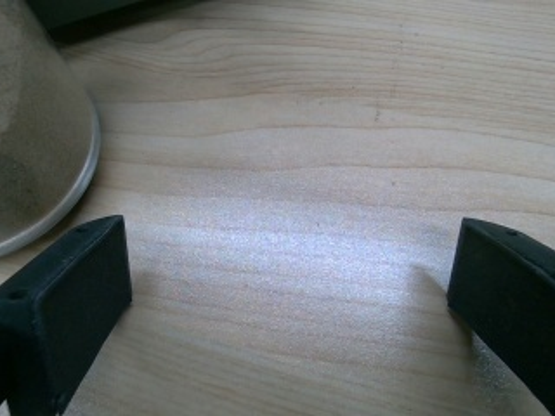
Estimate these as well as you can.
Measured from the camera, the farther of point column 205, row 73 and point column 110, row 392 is point column 205, row 73.
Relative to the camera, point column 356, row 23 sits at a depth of 18.1 cm.
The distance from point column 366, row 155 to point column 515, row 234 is 7.0 cm.
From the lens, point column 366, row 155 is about 14.8 cm away.
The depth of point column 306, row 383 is 11.0 cm.
